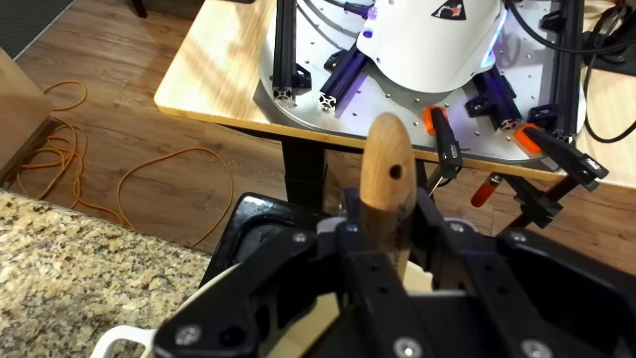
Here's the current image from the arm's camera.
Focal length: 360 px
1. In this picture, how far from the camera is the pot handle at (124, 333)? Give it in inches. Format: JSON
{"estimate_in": 8.9}
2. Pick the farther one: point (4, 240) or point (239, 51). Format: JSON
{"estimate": "point (239, 51)"}
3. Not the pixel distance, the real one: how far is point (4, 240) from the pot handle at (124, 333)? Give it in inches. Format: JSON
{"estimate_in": 12.5}
